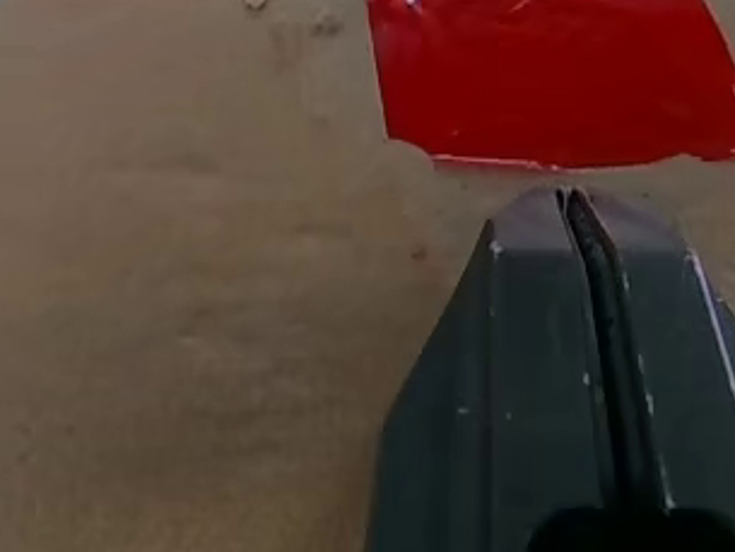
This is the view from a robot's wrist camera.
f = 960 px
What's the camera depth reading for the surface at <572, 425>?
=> ~2.4 inches
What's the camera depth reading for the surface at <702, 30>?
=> ~4.7 inches
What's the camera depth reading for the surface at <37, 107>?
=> ~4.8 inches
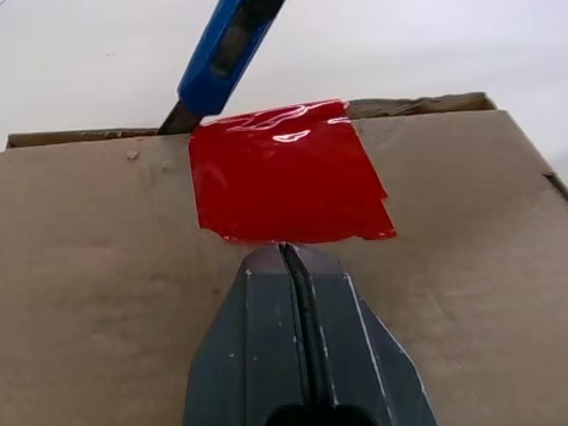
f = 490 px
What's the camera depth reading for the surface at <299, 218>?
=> ~4.4 inches
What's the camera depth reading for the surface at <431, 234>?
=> ~4.5 inches
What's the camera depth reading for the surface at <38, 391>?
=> ~3.2 inches
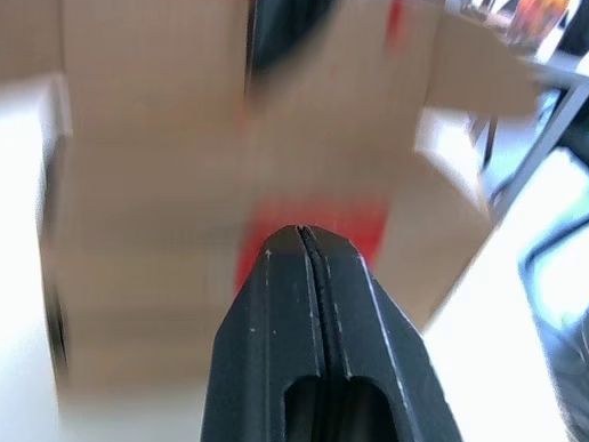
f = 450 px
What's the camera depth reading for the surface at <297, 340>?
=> ~2.4 inches
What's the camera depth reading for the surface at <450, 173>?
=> ~5.7 inches
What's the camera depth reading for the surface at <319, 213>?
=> ~4.8 inches
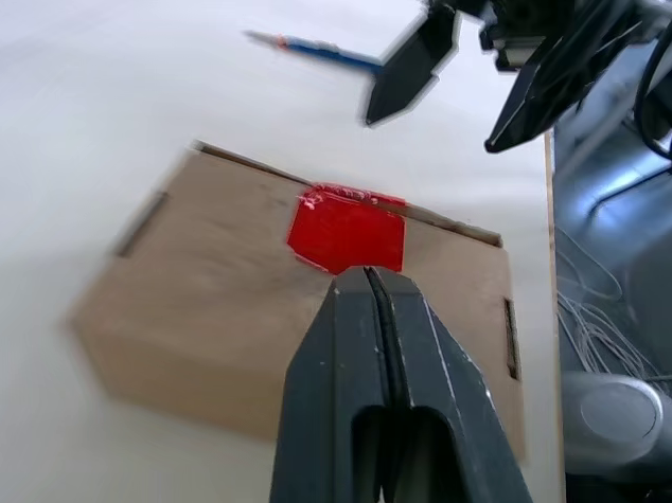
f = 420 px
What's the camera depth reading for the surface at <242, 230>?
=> ~6.0 inches
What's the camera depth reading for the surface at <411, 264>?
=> ~6.5 inches
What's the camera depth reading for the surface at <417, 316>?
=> ~2.8 inches
